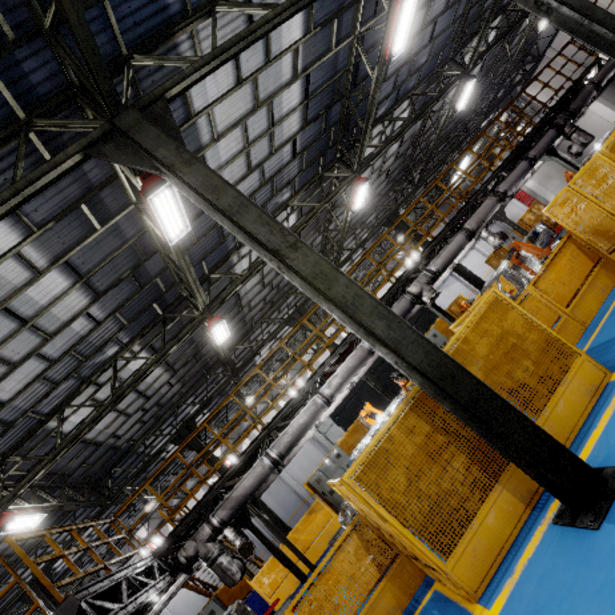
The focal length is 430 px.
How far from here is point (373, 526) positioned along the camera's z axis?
7.31 meters

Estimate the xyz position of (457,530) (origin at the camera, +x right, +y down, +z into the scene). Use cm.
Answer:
(201, 300, 556)

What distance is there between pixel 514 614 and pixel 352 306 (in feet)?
12.6

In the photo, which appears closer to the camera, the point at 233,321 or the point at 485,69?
the point at 233,321

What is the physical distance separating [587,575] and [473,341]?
338 centimetres

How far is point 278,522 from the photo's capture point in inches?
705

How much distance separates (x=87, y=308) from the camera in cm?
1046

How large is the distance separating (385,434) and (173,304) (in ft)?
31.2

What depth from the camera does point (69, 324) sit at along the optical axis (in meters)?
10.3

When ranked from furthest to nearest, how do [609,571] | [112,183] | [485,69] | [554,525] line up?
[485,69] → [112,183] → [554,525] → [609,571]

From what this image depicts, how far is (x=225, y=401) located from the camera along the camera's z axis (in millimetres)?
11553

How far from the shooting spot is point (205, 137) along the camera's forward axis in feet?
32.8

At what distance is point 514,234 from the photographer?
971 inches

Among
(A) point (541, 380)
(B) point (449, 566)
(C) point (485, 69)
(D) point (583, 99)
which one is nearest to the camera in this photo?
(B) point (449, 566)

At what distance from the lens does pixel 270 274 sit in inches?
749

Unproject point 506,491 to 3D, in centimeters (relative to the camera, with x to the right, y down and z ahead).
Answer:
(278, 258, 578)

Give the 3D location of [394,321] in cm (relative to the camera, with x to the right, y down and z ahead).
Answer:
(110, 19, 531)

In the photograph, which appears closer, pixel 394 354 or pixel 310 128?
pixel 394 354

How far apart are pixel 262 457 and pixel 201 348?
27.4 feet

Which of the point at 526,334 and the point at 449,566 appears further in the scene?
the point at 526,334

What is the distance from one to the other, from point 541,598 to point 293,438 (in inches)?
275

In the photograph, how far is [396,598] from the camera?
22.7 feet

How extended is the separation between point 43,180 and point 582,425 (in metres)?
8.53
